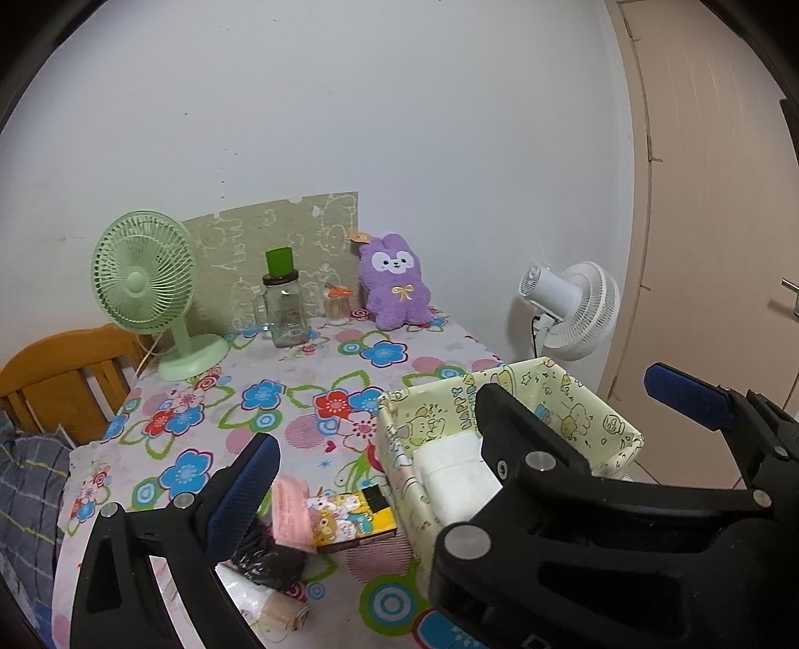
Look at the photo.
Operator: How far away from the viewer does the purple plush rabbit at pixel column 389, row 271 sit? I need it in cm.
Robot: 61.8 cm.
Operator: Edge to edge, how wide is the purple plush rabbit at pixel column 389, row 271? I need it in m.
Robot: 0.117 m.
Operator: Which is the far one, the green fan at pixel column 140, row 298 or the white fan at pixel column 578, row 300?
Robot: The white fan.
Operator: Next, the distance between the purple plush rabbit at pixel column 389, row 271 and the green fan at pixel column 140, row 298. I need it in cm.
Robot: 48.1 cm.
